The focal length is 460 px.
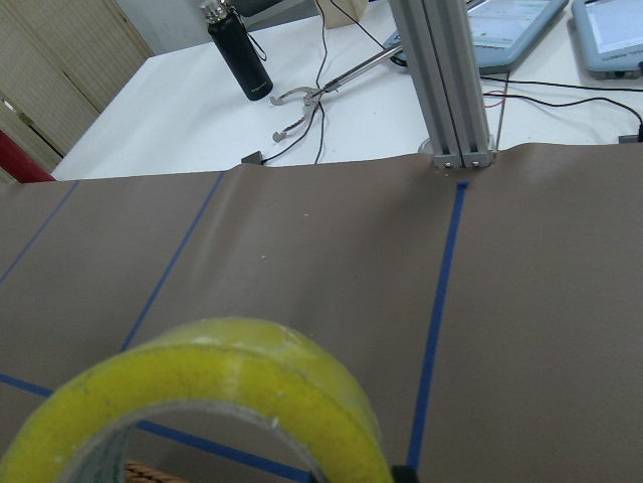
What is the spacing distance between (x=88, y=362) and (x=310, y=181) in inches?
16.12

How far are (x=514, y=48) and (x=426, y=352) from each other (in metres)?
0.61

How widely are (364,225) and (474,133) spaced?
0.559 ft

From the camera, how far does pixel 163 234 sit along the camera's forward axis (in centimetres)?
77.5

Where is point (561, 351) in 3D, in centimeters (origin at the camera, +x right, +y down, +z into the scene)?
(20.5, 9.6, 39.6)

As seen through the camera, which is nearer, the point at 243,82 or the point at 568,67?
the point at 568,67

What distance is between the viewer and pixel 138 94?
158.6 centimetres

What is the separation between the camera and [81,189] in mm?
1030

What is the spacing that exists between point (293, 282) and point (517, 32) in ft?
2.04

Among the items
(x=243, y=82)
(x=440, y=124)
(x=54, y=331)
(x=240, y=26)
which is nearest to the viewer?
(x=440, y=124)

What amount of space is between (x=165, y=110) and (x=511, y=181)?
3.758 feet

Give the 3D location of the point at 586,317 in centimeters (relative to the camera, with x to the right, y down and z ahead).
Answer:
(23.2, 6.8, 40.5)

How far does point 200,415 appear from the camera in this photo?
512mm

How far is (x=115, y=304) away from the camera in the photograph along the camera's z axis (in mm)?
713

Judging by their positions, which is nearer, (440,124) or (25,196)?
(440,124)

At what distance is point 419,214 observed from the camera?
22.10 inches

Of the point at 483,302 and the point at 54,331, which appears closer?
the point at 483,302

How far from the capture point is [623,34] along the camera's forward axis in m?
0.71

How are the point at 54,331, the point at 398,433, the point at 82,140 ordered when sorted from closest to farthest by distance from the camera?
the point at 398,433 < the point at 54,331 < the point at 82,140

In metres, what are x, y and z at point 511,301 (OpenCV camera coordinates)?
(0.182, 0.059, 0.443)

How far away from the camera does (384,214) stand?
586 millimetres

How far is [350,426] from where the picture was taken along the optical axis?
0.367ft

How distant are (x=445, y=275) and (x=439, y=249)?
37 mm
